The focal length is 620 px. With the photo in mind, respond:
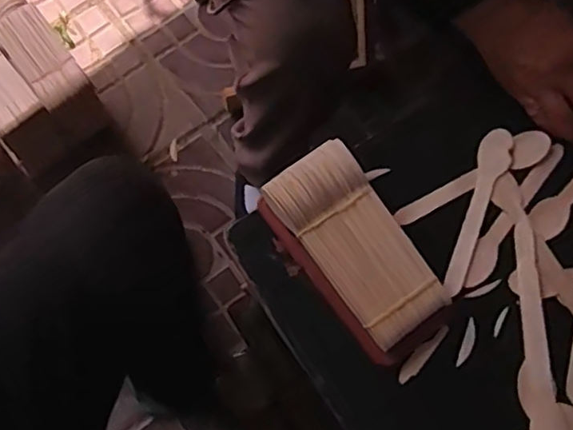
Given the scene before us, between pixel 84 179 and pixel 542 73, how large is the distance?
15.69 inches

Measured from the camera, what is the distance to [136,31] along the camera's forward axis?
3.508 ft

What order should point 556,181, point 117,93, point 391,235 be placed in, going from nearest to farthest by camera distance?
point 391,235, point 556,181, point 117,93

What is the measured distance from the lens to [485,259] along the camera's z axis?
0.528 meters

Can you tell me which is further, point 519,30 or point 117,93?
point 117,93

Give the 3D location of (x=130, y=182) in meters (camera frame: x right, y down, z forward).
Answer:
(-0.135, -0.028, 0.524)

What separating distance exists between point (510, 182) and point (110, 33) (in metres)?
0.774

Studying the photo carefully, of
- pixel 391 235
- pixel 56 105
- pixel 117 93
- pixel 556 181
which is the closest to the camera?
pixel 391 235

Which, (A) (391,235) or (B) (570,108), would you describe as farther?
(B) (570,108)

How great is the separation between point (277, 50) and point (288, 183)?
219mm

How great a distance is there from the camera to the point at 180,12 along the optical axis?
1.078 m

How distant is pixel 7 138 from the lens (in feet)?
2.703

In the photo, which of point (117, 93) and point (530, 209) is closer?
point (530, 209)

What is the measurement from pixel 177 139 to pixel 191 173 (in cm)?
6.3

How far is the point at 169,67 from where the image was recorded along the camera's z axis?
1.042 metres

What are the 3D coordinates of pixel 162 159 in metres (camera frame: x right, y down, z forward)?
(-0.203, -0.091, 0.996)

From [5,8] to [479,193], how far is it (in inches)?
28.47

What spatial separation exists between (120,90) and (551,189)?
2.378ft

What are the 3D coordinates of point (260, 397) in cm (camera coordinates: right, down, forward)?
(-3.2, 20.9, 71.0)

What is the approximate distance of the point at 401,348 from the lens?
1.605 ft

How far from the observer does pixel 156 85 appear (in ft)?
3.393

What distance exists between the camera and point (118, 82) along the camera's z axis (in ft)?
3.397

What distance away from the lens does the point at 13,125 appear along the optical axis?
81.0 cm
